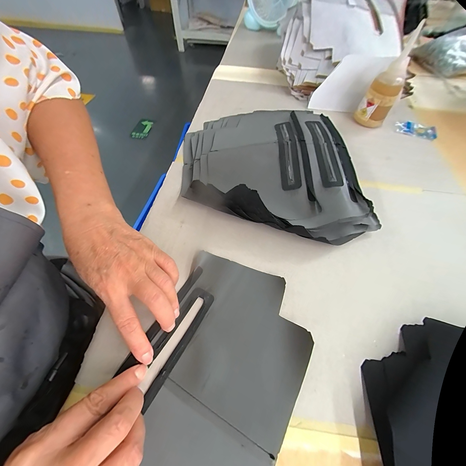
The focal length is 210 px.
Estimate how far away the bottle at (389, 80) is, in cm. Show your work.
Edge pixels: (425, 20), (359, 125)
Real size ≈ 26.4 cm
Apparent size = √((425 − 359)² + (125 − 20)²) = 124 px
Distance = focal length × real size / apparent size = 210 × 26.4 / 124 = 44.7 cm
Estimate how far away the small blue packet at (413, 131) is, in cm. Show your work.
Edge pixels: (395, 125), (437, 134)
Real size ≈ 10.1 cm
Apparent size = √((437 − 395)² + (134 − 125)²) = 43 px
Distance = focal length × real size / apparent size = 210 × 10.1 / 43 = 49.3 cm
